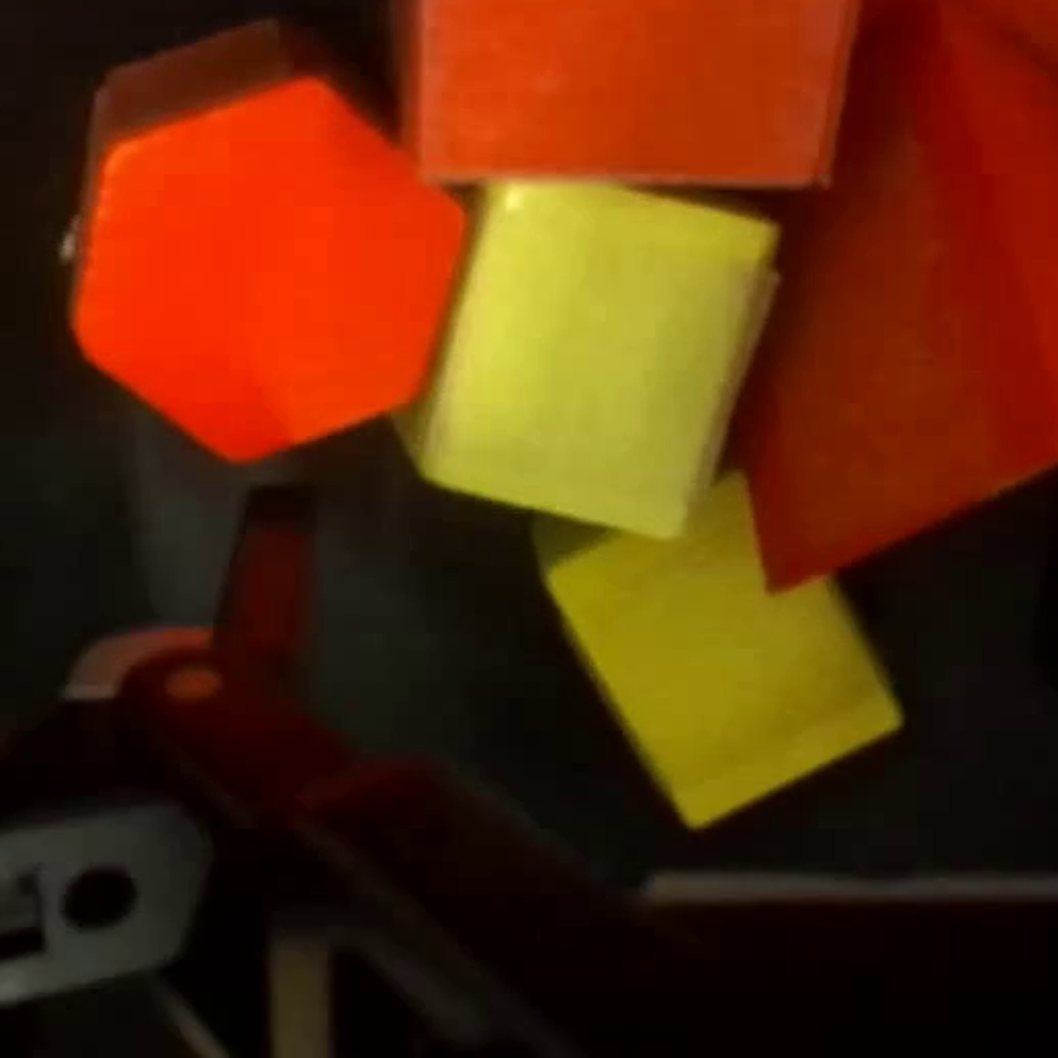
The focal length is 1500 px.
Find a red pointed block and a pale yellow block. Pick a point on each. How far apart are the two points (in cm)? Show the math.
Red pointed block: at (1020, 279), depth ≈ 12.7 cm
Pale yellow block: at (596, 359), depth ≈ 14.6 cm
Offset in the image plane ≈ 3.4 cm
Depth offset = 14.6 - 12.7 = 1.9 cm
Straight-line distance = √(offset in the image plane² + depth offset²) = √(3.4² + 1.9²) = 3.9 cm
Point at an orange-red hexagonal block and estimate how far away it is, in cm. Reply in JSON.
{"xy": [267, 267], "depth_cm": 14.1}
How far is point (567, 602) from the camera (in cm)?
16.5
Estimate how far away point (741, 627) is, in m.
0.17
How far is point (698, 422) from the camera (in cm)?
14.9
